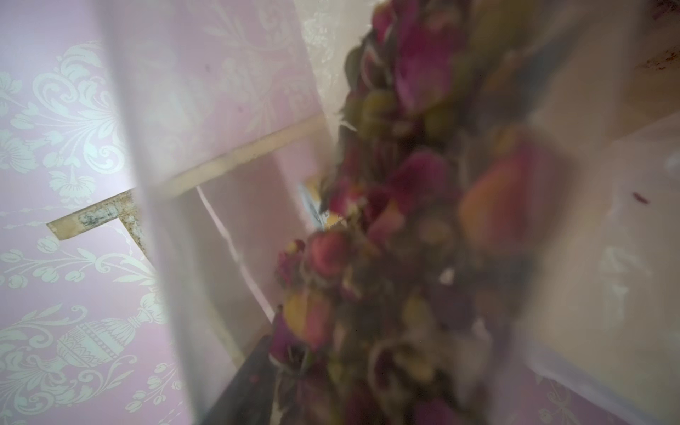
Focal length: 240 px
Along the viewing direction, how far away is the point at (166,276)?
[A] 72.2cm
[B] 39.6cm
B
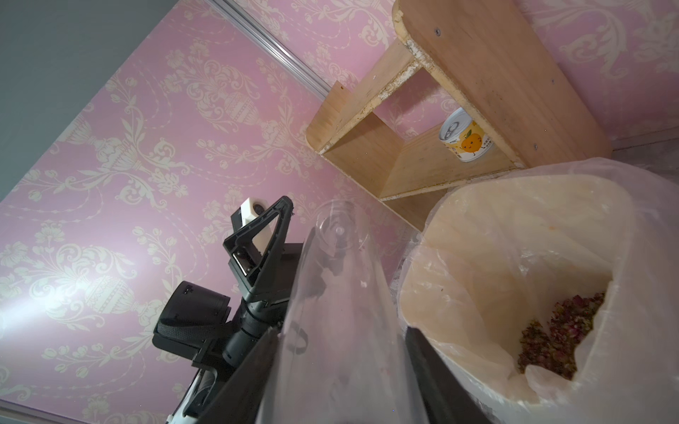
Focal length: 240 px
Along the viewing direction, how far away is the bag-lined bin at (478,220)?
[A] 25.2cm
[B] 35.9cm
B
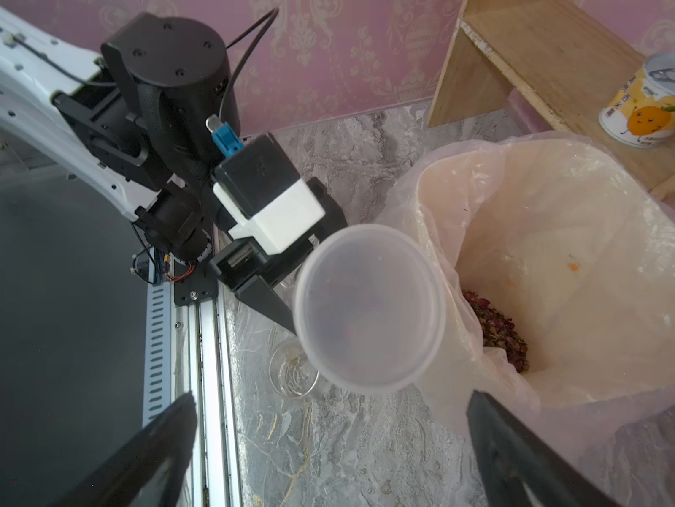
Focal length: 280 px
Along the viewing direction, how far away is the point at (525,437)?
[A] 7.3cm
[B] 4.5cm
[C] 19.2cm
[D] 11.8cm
A
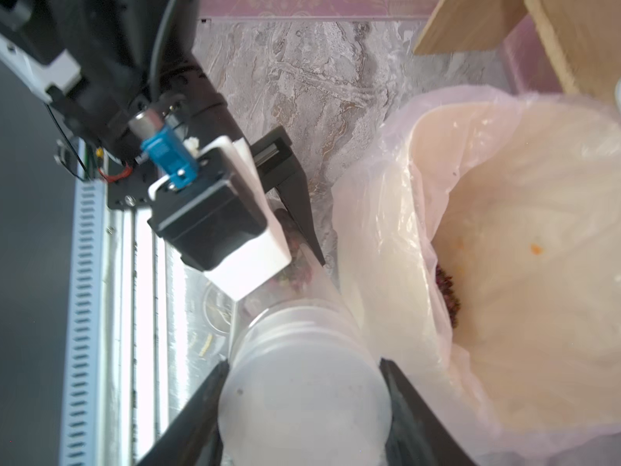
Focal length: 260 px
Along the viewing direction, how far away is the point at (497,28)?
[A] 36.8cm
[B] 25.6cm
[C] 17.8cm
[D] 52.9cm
D
